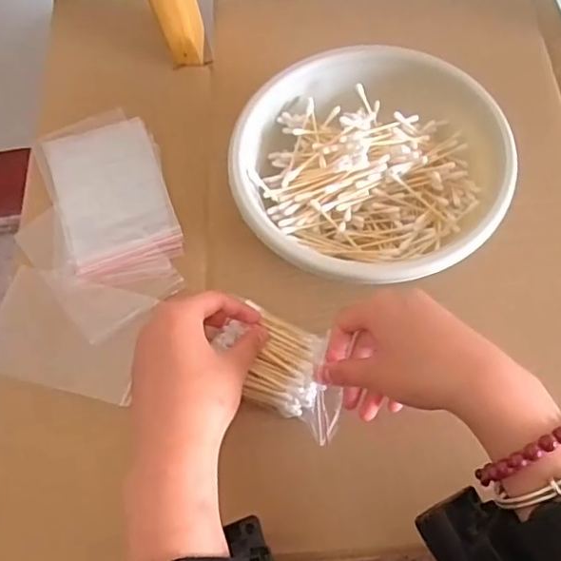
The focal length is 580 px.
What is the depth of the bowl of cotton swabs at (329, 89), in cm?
43.0
